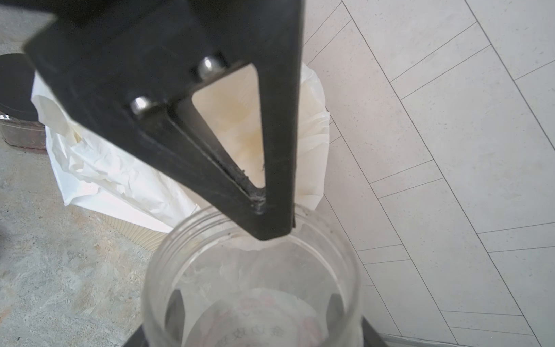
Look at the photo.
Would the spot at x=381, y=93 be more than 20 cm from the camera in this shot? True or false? true
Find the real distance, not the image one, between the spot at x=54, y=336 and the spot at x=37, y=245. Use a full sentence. distance from the spot at x=54, y=336 to the spot at x=37, y=245 is roughly 12.0 cm
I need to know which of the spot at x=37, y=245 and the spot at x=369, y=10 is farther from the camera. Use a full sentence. Seen from the camera, of the spot at x=37, y=245 and the spot at x=369, y=10 the further one is the spot at x=369, y=10.
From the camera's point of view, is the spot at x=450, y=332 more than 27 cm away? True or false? true
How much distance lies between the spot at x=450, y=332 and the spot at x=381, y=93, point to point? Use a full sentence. Measured in 3D, the distance from the spot at x=450, y=332 to the spot at x=381, y=93 is 52.4 cm.
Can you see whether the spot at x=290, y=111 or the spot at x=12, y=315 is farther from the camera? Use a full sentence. Depth comparison of the spot at x=290, y=111 and the spot at x=12, y=315: the farther is the spot at x=12, y=315.
